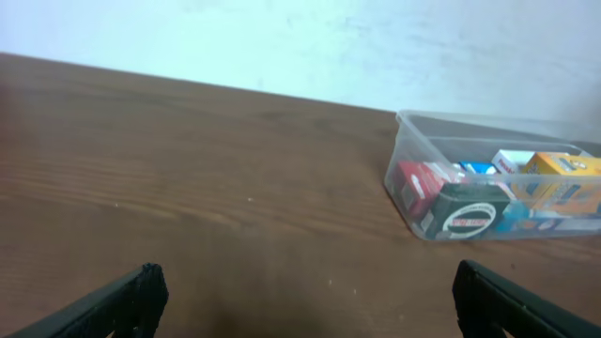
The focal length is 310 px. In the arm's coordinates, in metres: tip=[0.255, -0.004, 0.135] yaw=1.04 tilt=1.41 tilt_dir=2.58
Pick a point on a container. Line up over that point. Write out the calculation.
Container: at (406, 178)
Where the gripper would land: below the image
Gap right in the image ≈ 0.136 m
Gap up in the image ≈ 0.218 m
Image right, in the arm's axes = (cos(yaw), sin(yaw)) = (cos(1.04), sin(1.04)) = (0.506, 0.862)
Image up, in the arm's axes = (-sin(yaw), cos(yaw)) = (-0.862, 0.506)
Move = gap right × image right + gap up × image up = 0.136 × (0.506, 0.862) + 0.218 × (-0.862, 0.506) = (-0.119, 0.228) m
Target = tip + move = (0.255, -0.004) + (-0.119, 0.228) = (0.136, 0.224) m
Distance to move = √((-0.119)² + 0.228²) = 0.257 m
Already lined up (within 0.02 m)? 0.257 ≥ 0.02, so no
